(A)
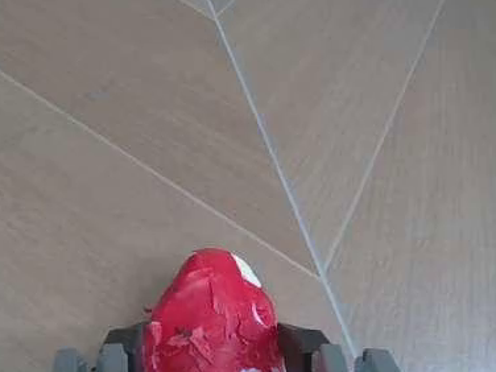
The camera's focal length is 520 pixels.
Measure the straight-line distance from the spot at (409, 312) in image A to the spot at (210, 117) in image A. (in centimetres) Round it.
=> 15 cm
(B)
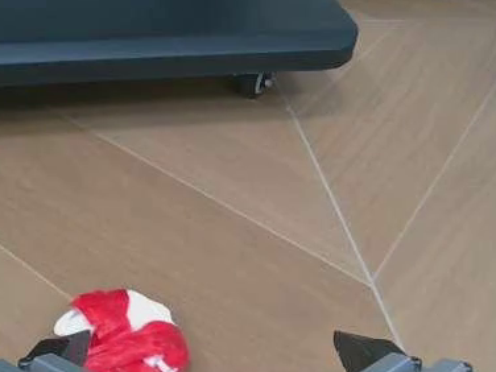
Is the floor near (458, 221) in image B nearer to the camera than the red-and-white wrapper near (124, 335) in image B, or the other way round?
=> The red-and-white wrapper
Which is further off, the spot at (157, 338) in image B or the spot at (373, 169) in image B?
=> The spot at (373, 169) in image B
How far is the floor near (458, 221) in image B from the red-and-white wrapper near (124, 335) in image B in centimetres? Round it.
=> 29 cm
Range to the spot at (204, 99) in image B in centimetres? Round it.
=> 52 cm
